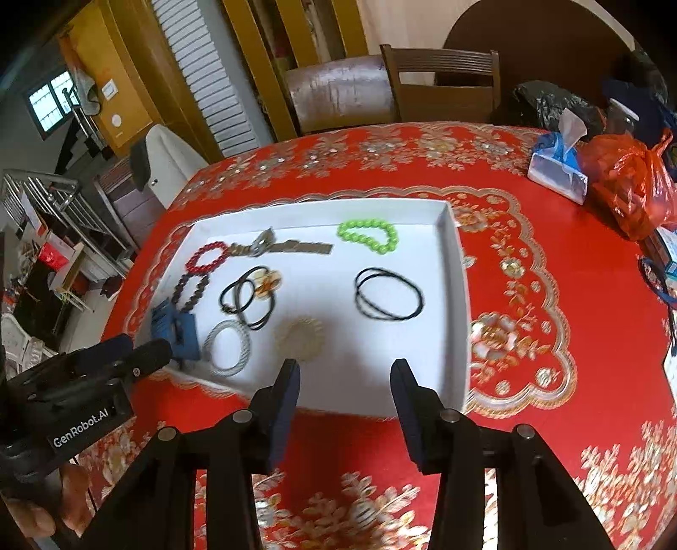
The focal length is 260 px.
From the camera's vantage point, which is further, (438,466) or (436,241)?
(436,241)

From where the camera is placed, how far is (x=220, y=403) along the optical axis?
21.1 cm

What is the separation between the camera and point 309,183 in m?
0.36

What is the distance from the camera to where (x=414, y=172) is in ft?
1.09

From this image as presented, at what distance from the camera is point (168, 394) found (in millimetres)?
225

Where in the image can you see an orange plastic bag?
[631,186]

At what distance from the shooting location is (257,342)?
233 millimetres

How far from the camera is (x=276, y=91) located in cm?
71.5

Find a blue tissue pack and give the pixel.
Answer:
(557,167)

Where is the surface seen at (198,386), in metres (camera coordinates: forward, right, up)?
(0.224, -0.144, -0.087)

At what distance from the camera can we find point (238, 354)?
23.0 centimetres

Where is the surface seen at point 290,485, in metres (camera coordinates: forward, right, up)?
(0.164, -0.039, -0.144)

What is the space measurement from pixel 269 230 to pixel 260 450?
253 millimetres

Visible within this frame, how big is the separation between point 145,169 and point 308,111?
610mm

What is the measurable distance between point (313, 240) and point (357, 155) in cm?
20.5

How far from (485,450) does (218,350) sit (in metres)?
0.24

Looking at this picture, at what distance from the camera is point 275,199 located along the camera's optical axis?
1.182 ft

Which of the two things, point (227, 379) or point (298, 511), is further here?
point (227, 379)

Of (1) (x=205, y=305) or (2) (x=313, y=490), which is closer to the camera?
(2) (x=313, y=490)
